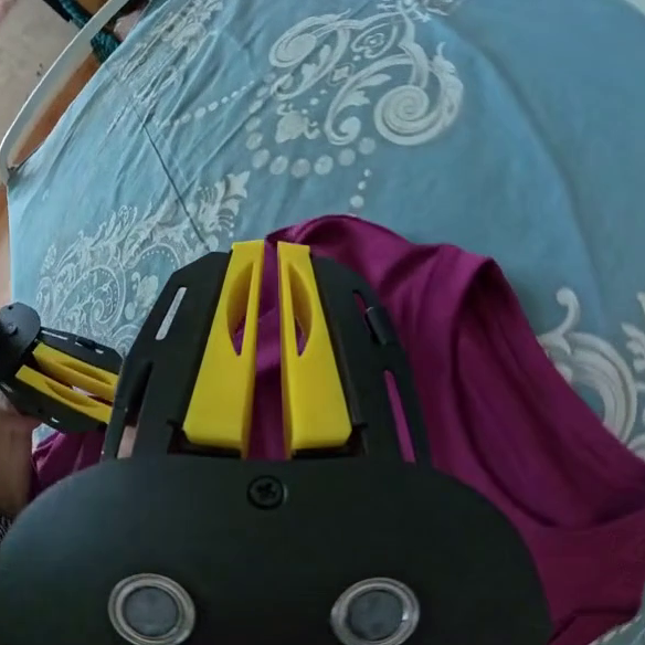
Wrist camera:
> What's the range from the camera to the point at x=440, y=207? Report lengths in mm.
Depth: 285 millimetres.
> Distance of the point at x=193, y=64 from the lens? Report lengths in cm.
About 42.9 centimetres.
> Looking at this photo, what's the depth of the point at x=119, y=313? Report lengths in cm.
I'd estimate 41.6 centimetres.
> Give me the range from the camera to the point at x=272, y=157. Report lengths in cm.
I'd estimate 35.1 centimetres.
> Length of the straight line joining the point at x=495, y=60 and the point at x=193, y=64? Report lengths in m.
Estimated: 0.536 metres.
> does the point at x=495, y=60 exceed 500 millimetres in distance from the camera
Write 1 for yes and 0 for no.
0
